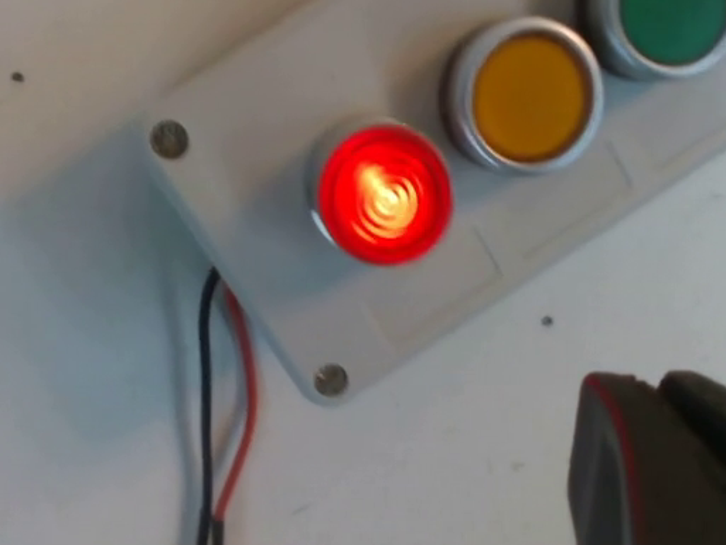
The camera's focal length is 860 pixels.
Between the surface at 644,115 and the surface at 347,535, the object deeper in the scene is the surface at 347,535.
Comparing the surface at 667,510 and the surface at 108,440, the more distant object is the surface at 108,440.
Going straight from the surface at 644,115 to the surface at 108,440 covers 17.9 cm.
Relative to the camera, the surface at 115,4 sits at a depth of 24.2 cm.
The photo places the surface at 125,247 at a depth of 25.4 cm.
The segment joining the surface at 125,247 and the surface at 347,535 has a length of 11.5 cm.
